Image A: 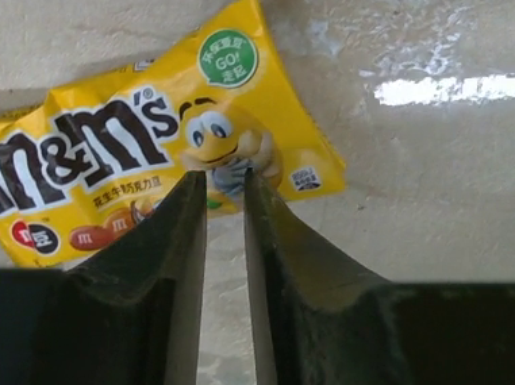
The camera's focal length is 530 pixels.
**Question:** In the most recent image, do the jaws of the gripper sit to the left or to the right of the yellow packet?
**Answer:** right

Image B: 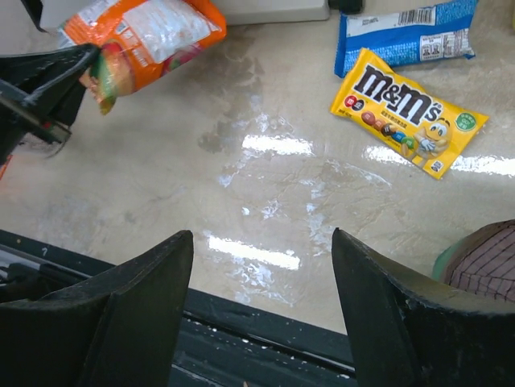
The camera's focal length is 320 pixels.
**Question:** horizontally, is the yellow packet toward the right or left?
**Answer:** right

